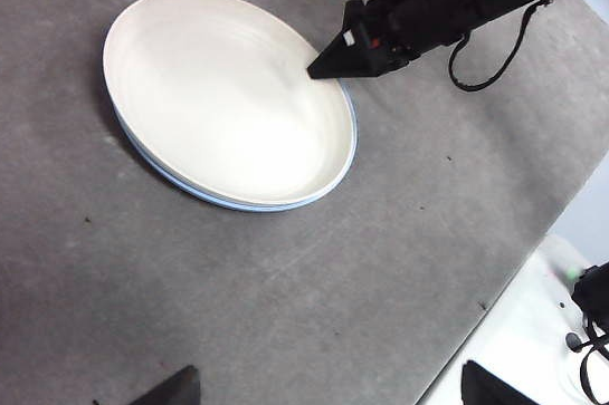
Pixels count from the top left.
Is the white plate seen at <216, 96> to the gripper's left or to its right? Left
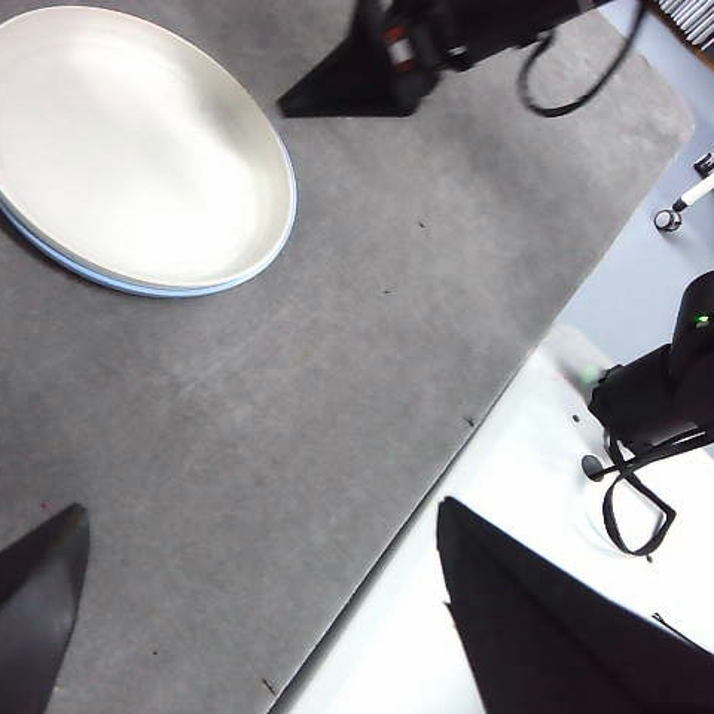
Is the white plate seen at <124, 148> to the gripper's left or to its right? Left
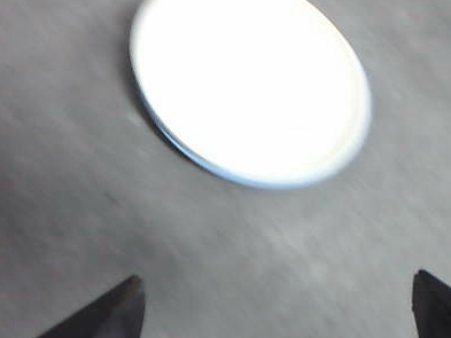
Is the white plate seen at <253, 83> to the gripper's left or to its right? Left
